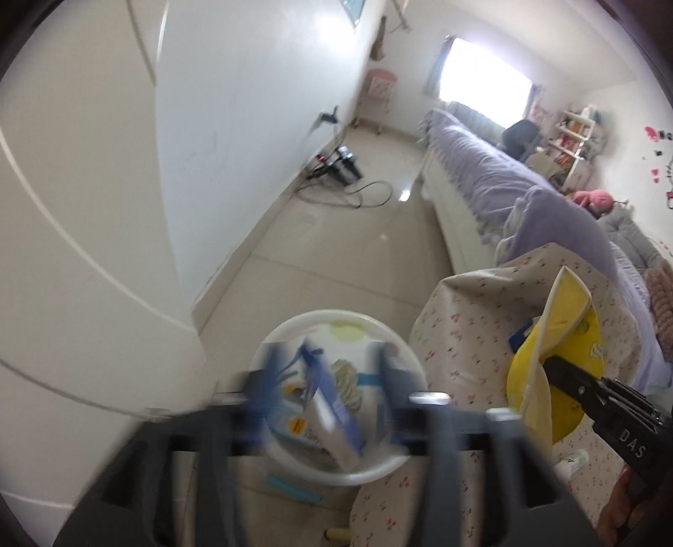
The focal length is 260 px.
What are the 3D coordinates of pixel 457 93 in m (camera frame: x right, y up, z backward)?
(1.464, 2.155, -2.068)

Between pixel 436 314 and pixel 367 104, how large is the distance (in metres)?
2.858

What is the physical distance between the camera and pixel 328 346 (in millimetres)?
316

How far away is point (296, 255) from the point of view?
31.10 inches

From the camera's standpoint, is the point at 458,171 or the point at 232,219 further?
the point at 458,171

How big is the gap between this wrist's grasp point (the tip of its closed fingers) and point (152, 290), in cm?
17.5

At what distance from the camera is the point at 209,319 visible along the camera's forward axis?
56.9 cm

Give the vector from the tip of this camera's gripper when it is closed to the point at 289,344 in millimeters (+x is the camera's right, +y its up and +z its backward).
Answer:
(-43, -31, -139)

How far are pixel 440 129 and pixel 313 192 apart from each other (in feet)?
2.638

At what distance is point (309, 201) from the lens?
3.372 feet

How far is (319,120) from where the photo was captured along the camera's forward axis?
103.5 cm

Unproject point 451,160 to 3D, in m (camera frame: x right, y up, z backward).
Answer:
(0.520, 0.525, -0.923)

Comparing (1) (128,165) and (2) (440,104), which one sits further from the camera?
(2) (440,104)

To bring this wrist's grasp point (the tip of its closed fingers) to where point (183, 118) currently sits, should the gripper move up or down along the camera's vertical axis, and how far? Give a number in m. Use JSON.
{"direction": "up", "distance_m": 0.267}

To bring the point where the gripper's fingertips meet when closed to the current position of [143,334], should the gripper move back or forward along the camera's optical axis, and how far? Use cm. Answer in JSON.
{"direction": "forward", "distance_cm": 5.8}

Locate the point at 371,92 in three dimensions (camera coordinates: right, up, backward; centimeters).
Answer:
(45.8, 206.8, -222.1)

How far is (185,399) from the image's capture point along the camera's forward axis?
1.007 ft

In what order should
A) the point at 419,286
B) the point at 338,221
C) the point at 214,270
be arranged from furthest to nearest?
the point at 338,221, the point at 419,286, the point at 214,270

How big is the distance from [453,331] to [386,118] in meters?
2.907

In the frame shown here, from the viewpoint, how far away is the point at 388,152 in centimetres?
191.1

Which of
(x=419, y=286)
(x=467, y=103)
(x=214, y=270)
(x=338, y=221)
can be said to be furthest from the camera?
(x=467, y=103)

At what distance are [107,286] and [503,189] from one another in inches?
29.45

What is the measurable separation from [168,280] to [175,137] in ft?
0.691

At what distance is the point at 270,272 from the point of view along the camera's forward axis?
0.716 metres

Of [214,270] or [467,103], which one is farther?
[467,103]

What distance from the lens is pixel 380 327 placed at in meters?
0.287

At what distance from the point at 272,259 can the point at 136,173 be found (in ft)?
2.030
